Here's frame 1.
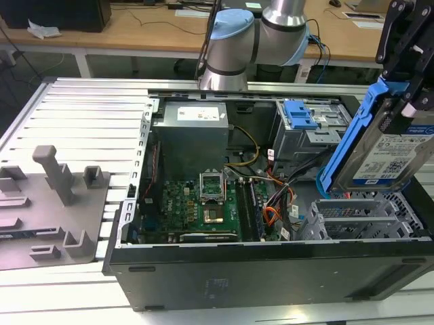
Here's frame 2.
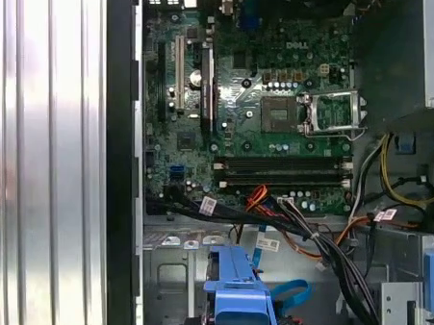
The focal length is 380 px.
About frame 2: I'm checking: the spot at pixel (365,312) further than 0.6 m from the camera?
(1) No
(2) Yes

(1)

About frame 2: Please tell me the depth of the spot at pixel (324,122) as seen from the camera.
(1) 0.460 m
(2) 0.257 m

(1)

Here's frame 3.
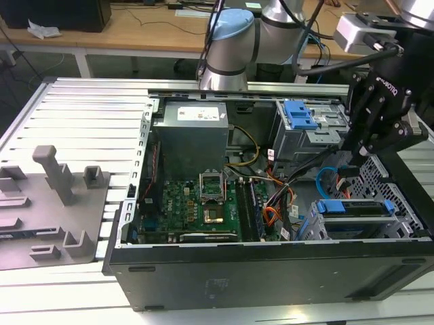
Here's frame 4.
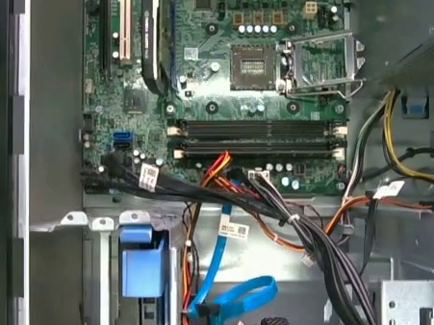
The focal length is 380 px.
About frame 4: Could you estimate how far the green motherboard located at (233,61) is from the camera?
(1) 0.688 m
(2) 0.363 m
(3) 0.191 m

(2)

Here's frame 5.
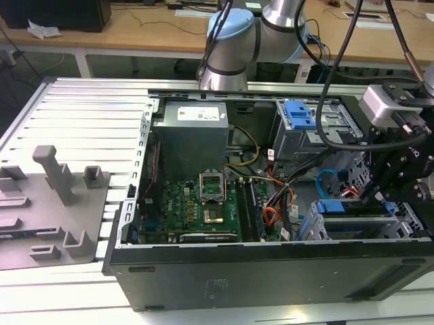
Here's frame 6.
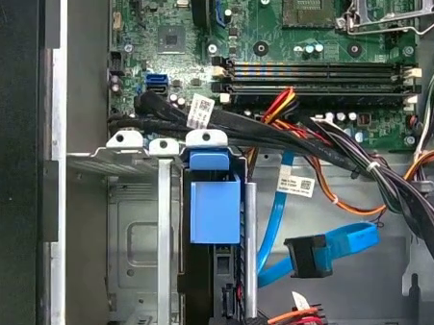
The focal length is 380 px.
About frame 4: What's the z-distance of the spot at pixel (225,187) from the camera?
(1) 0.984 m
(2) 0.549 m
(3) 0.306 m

(3)

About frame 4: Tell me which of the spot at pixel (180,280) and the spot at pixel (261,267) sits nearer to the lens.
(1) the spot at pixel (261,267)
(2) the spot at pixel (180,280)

(2)

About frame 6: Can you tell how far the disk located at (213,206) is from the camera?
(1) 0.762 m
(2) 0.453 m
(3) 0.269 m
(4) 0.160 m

(4)

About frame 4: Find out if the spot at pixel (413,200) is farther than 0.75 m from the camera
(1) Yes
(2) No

(2)

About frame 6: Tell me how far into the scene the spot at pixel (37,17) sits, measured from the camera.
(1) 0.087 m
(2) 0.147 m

(2)

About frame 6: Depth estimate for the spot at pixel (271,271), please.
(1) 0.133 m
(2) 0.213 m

(2)

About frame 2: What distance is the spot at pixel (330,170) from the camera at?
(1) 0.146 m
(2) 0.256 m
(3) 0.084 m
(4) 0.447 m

(4)

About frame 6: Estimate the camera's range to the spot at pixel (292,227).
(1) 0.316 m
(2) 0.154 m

(1)

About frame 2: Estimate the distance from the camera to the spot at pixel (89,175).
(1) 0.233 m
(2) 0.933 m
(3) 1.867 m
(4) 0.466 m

(4)

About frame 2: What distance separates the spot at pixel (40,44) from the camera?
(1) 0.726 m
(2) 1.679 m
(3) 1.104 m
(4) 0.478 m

(4)

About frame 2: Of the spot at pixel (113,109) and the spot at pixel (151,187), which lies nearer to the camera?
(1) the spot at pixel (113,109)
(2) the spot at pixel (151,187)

(1)

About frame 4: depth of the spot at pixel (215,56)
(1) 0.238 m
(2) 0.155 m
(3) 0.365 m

(3)

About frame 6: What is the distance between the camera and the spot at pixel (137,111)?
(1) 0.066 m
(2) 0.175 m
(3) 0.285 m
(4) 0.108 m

(3)

